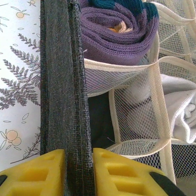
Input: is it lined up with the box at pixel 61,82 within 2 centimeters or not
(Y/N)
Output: N.
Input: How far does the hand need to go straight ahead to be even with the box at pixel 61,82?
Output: 0.033 meters.
